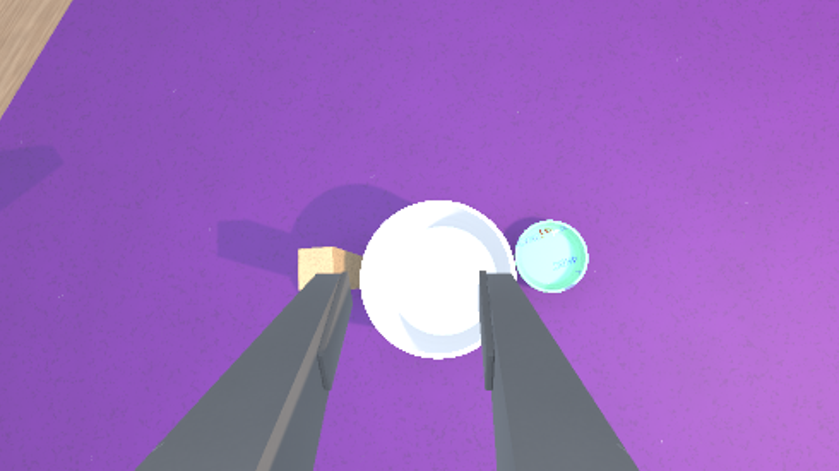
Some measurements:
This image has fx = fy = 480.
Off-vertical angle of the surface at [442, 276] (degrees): 90
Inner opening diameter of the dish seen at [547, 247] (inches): 2.4
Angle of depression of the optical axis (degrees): 81
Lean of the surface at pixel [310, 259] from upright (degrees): 90
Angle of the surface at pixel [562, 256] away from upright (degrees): 90
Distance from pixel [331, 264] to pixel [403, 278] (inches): 4.2
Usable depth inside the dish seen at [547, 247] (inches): 0.6
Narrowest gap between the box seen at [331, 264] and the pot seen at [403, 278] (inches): 0.6
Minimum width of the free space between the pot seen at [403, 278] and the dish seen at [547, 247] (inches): 0.6
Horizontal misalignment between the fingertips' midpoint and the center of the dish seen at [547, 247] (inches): 3.8
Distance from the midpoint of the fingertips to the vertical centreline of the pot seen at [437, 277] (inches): 0.5
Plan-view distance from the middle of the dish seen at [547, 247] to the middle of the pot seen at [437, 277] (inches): 4.0
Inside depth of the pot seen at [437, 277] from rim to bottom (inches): 3.1
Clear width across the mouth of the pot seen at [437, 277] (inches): 4.4
